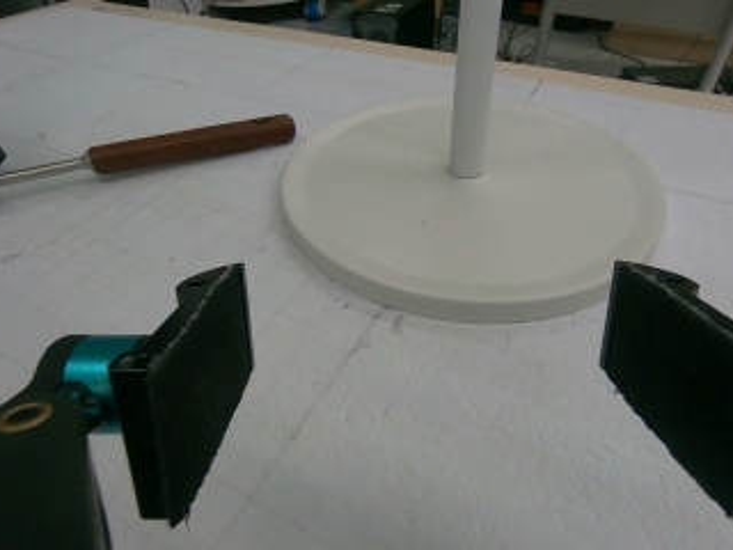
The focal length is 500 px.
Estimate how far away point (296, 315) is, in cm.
21.2
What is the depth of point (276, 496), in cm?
15.5
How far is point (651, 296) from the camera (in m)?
0.09
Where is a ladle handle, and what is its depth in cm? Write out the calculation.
Pixel: (191, 143)
Opposite edges: (91, 162), (294, 127)
Apparent span = sqrt((294 - 91)**2 + (162 - 127)**2) = 206 px
Physical span ~ 12.1 cm
Distance = focal length * physical span / apparent span = 500 * 12.1 / 206 = 29.4 cm
